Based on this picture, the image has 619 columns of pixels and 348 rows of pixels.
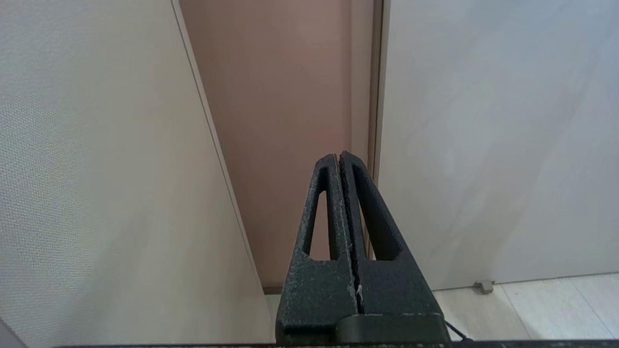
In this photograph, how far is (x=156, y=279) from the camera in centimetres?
30.1

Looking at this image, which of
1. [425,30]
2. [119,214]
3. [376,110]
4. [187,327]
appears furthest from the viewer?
[376,110]

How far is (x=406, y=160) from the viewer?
596 mm

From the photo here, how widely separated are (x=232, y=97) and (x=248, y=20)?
140mm

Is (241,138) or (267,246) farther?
(267,246)

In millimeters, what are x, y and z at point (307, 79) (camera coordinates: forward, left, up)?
(568, 5, 179)

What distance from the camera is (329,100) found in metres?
0.592

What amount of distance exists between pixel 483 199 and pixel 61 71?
27.99 inches

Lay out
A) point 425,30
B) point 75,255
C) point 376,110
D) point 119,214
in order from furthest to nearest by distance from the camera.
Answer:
point 376,110, point 425,30, point 119,214, point 75,255

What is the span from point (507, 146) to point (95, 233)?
64.0cm

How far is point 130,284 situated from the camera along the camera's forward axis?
0.861ft

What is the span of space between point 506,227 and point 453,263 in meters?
0.154

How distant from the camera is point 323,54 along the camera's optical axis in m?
0.540

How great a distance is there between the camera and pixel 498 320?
0.815 meters

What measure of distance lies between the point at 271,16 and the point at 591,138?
0.616 metres

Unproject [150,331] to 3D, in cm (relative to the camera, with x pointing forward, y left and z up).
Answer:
(28.5, 14.5, -13.9)

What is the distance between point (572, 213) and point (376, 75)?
0.570m

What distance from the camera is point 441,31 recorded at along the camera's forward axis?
458 millimetres

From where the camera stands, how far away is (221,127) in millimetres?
629

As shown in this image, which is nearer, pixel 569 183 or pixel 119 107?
pixel 119 107

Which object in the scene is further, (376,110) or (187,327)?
(376,110)

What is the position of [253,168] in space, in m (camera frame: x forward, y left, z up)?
(0.687, 0.122, 0.023)

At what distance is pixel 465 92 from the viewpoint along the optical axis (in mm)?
516
